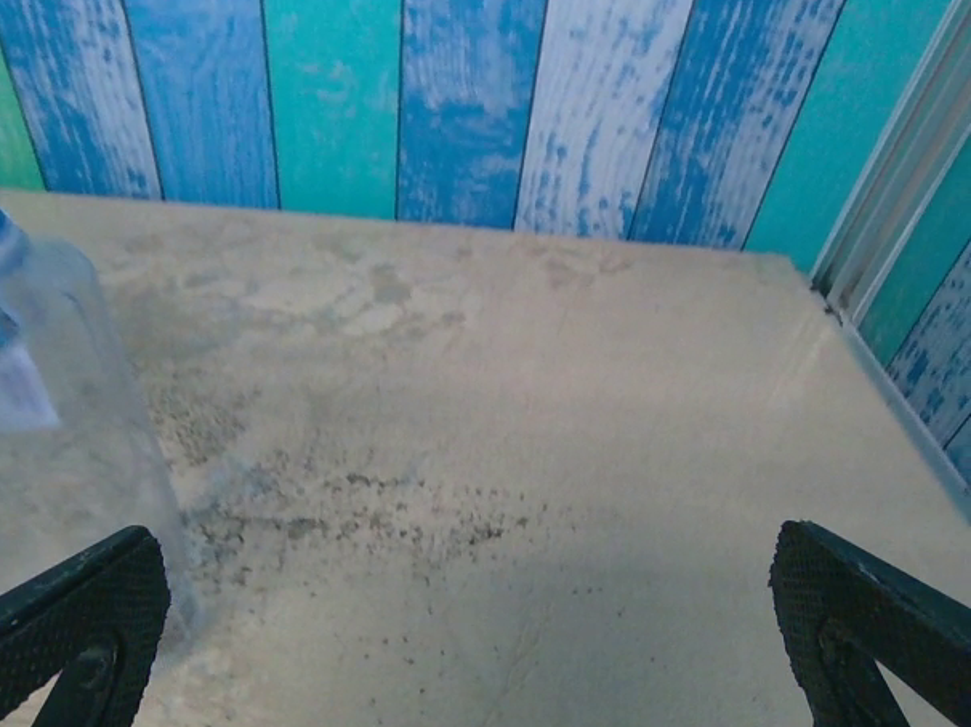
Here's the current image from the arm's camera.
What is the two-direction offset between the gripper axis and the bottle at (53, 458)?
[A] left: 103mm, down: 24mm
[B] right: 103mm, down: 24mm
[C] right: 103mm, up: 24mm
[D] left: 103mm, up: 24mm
[A] left: 103mm, down: 24mm
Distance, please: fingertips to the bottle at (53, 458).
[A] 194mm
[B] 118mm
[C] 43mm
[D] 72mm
[B] 118mm
